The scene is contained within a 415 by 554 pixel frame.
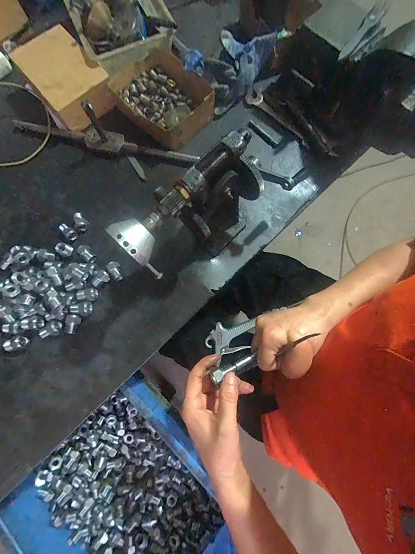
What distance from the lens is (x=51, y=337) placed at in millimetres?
394

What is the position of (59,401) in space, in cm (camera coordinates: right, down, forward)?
(-22.9, 19.3, 38.3)

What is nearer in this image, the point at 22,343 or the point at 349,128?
the point at 22,343

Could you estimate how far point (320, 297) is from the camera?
0.338 metres

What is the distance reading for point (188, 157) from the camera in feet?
1.547

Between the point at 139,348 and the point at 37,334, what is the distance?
162 mm

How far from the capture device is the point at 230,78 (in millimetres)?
474

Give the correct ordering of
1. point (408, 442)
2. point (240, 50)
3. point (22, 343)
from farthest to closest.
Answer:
point (240, 50) > point (22, 343) > point (408, 442)

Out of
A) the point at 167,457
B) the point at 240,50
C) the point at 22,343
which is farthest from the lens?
the point at 167,457

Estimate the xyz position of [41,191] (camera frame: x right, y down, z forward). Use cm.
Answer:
(-31.5, -16.2, 47.3)

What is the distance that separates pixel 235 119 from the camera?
49.8 cm

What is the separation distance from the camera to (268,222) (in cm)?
45.7

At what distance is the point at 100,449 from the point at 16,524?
160 mm

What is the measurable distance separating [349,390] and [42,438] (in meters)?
0.433

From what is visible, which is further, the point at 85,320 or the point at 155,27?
the point at 155,27

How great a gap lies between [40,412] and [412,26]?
0.804 meters

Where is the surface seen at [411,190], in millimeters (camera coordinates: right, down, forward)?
(977, -413, 1190)

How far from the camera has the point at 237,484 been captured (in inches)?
10.48

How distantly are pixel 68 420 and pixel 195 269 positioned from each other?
0.997 ft

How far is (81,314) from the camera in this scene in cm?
39.9

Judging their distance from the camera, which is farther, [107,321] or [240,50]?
[240,50]

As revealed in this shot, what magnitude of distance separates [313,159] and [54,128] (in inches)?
20.34

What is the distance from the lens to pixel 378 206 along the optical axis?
1.180 m
